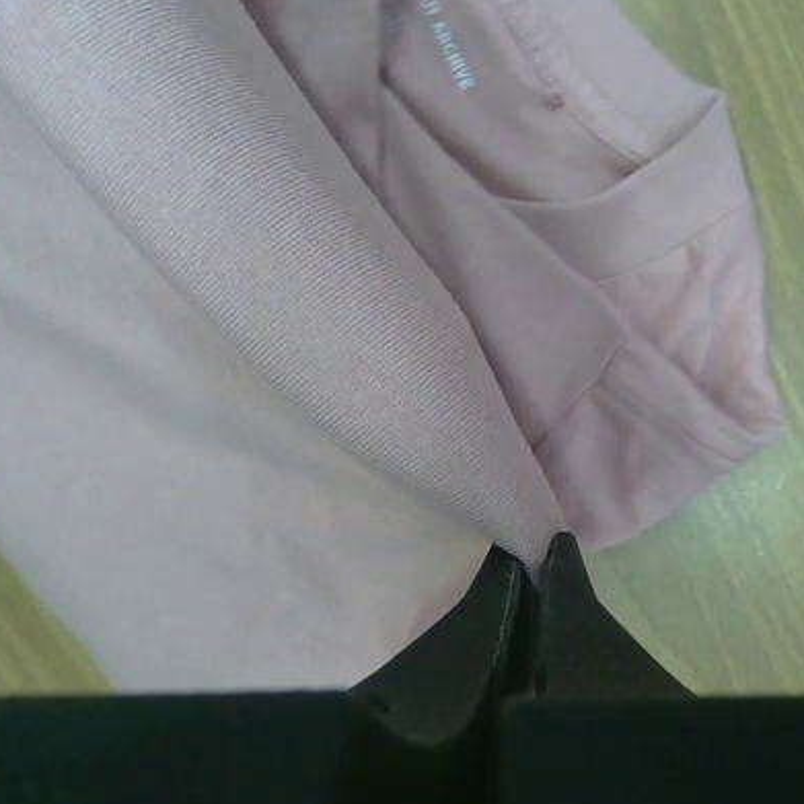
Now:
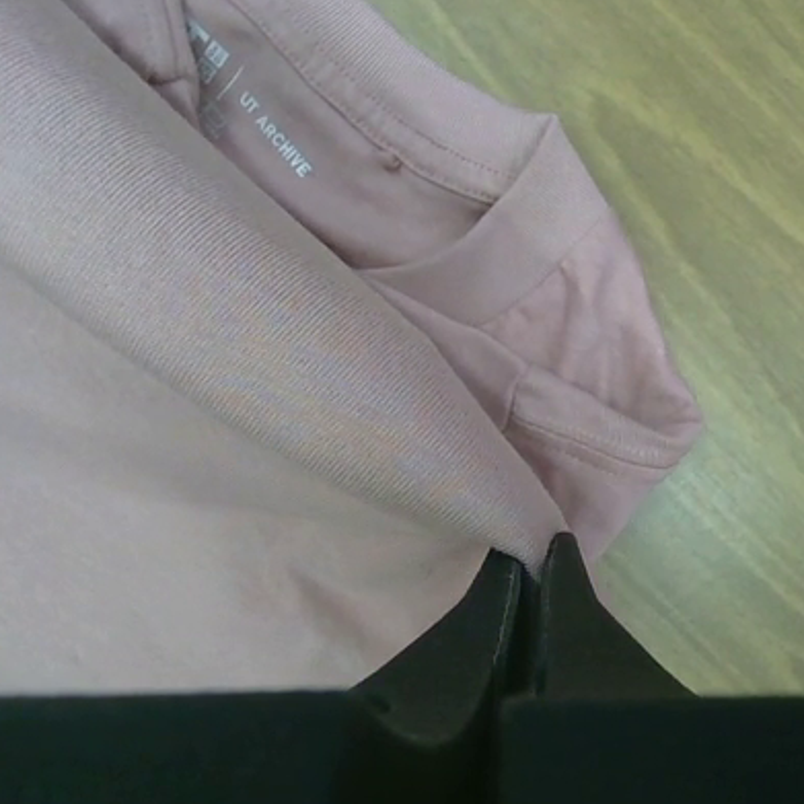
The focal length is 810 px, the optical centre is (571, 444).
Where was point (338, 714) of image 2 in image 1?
on the gripper
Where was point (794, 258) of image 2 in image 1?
out of view
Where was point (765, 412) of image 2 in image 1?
out of view
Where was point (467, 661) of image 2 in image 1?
on the gripper
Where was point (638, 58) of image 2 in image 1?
out of view
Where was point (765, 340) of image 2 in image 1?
out of view
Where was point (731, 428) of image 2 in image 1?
out of view
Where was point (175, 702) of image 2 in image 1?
on the gripper
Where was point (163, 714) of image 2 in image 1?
on the gripper
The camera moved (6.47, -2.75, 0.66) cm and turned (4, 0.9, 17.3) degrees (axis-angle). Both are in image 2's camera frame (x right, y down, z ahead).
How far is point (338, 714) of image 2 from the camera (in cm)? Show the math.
Match in image 1: it moves with the camera, so can't triangulate
Depth ≈ 3.8 cm
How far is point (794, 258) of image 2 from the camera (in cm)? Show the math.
Match in image 1: out of view, so can't triangulate
Depth ≈ 23.1 cm
